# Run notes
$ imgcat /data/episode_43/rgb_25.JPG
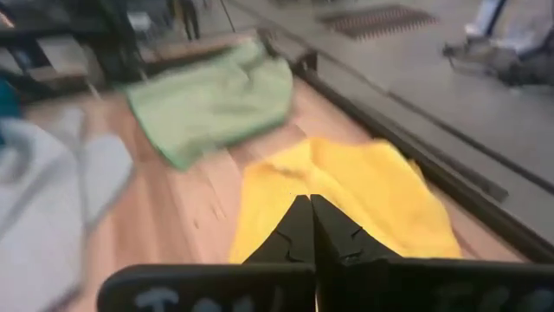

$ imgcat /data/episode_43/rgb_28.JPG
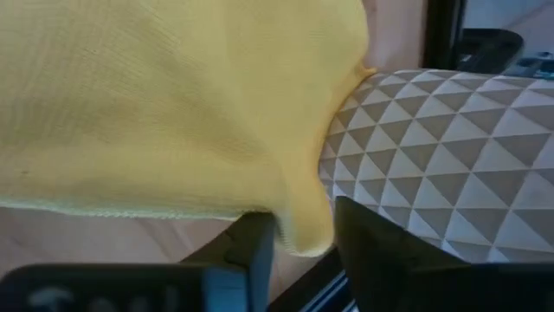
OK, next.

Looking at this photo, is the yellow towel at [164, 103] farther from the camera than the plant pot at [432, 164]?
No

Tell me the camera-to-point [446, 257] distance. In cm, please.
6.0

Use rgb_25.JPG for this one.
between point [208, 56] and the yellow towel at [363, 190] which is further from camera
point [208, 56]

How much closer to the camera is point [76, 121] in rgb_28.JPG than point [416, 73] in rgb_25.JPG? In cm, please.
240.2

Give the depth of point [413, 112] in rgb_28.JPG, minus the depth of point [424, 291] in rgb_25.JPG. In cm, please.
11.5

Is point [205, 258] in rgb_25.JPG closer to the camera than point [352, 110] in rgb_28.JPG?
No

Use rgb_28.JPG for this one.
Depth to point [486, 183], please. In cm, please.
11.7

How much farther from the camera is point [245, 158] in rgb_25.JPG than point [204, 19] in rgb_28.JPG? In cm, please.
32.6

